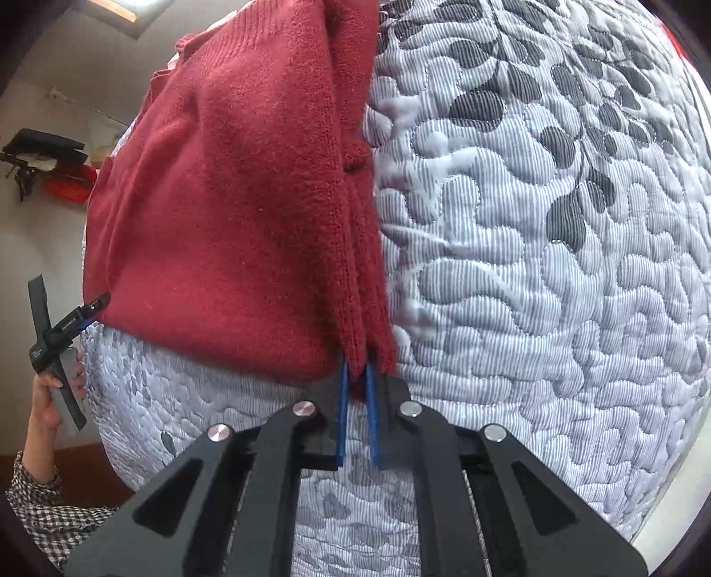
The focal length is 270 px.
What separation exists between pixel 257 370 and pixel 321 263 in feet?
0.28

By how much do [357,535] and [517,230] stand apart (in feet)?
0.71

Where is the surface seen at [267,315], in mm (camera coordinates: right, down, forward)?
(-51, 9, 152)

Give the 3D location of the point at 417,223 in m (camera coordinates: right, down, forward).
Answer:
(0.028, -0.036, 0.124)

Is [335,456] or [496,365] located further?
[496,365]

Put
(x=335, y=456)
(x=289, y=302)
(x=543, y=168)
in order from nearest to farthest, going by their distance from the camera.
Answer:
1. (x=335, y=456)
2. (x=543, y=168)
3. (x=289, y=302)

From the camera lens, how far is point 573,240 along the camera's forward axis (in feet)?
0.32

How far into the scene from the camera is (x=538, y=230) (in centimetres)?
10.0

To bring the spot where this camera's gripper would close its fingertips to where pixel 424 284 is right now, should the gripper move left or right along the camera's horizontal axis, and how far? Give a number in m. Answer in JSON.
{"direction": "right", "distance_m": 0.030}

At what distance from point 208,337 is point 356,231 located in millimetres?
125

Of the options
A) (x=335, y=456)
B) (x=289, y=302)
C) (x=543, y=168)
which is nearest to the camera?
(x=335, y=456)

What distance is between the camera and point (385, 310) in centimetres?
13.0

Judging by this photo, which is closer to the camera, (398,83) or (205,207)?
(398,83)

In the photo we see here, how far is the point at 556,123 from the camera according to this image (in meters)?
0.09

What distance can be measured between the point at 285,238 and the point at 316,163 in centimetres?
4.3

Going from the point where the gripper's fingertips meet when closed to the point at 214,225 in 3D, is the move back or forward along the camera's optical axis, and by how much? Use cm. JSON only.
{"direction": "forward", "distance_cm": 3.5}

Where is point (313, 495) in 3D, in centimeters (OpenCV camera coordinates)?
(-3.1, 13.9, 15.9)

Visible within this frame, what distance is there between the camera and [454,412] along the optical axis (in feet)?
0.40

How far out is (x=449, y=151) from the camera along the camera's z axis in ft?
0.36

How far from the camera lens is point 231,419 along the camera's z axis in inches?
7.41

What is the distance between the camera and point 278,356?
0.15 metres

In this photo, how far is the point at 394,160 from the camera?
125mm

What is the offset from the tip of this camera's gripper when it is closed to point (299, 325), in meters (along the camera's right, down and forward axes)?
(-0.032, -0.023, 0.016)

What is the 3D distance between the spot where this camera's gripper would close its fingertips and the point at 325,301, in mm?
39

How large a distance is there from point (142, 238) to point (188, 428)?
198mm

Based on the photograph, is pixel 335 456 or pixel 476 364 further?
pixel 476 364
